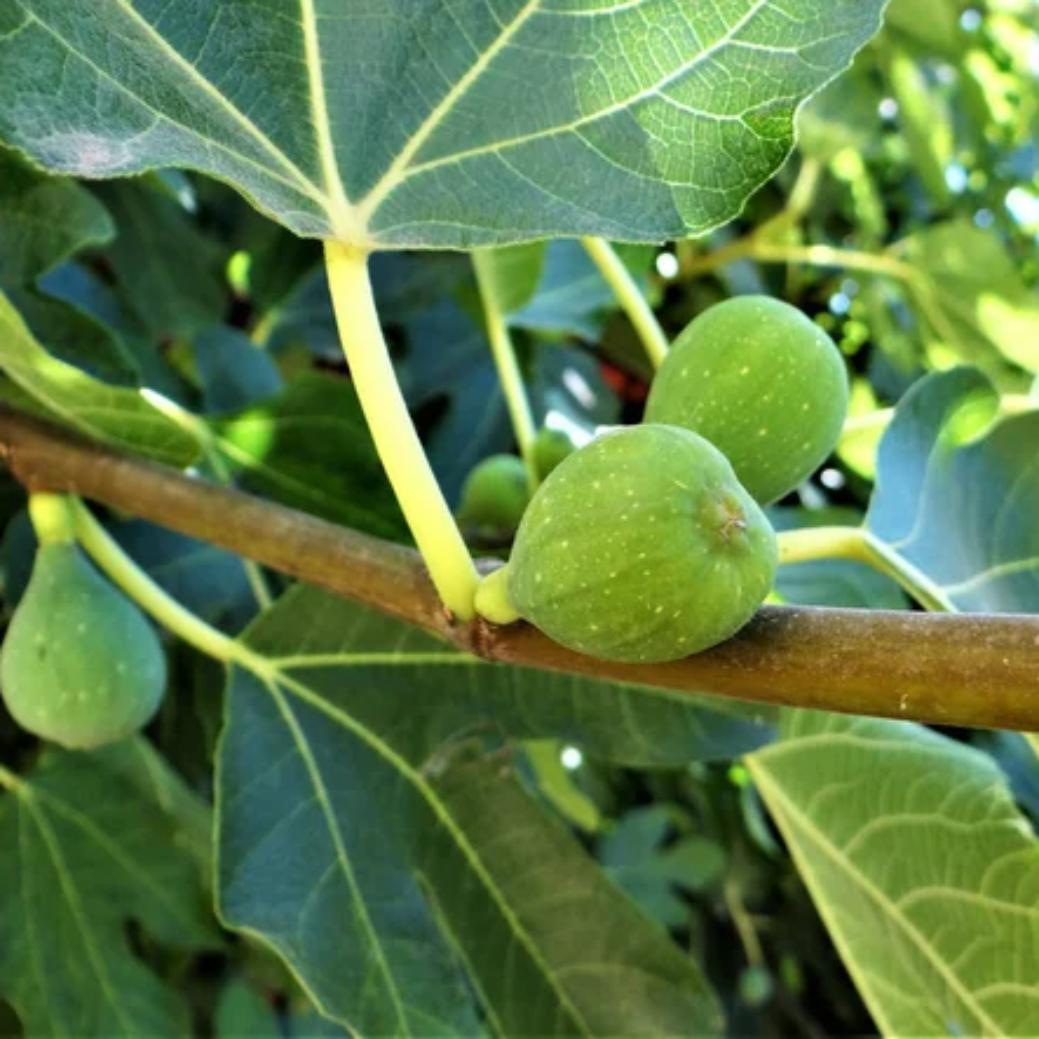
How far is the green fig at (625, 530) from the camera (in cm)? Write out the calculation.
Edges: (506, 561), (779, 561)
True size ~ 3.0 cm
Apparent size = 779 - 506 = 273 px
Focal length ~ 1160 px
Depth = focal length * true size / apparent size = 1160 * 3.0 / 273 = 12.7 cm
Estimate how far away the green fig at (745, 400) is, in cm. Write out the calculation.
Edges: (678, 334), (834, 448)
True size ~ 2.8 cm
Apparent size = sqrt((834 - 678)**2 + (448 - 334)**2) = 193 px
Depth = focal length * true size / apparent size = 1160 * 2.8 / 193 = 16.8 cm
